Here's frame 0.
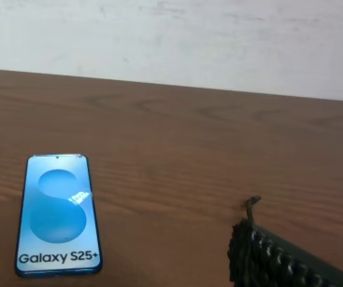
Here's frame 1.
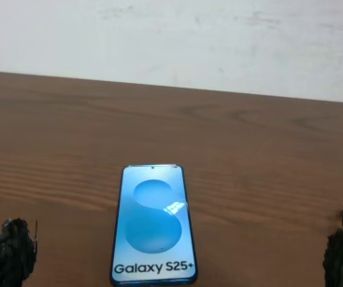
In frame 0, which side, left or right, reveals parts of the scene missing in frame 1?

Right.

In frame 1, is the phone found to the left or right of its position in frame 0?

Right.

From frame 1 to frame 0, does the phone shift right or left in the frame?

Left.

